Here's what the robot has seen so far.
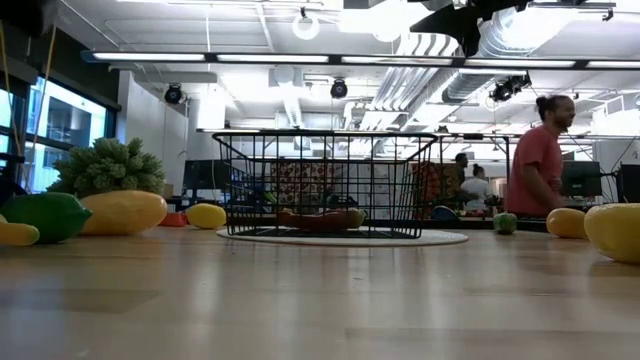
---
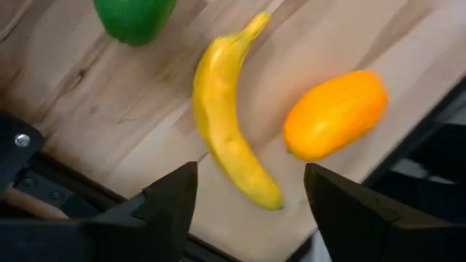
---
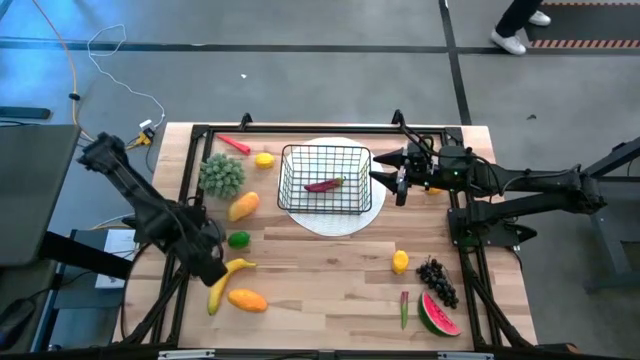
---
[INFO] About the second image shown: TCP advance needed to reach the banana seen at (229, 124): 9.3 centimetres
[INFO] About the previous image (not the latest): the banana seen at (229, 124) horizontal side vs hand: left
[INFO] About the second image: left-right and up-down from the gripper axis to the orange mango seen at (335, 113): right 7.5 centimetres; up 0.3 centimetres
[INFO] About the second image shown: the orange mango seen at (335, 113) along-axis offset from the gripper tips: 9.7 centimetres
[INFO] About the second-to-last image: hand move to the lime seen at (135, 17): left 7.4 centimetres; up 7.4 centimetres; forward 6.9 centimetres
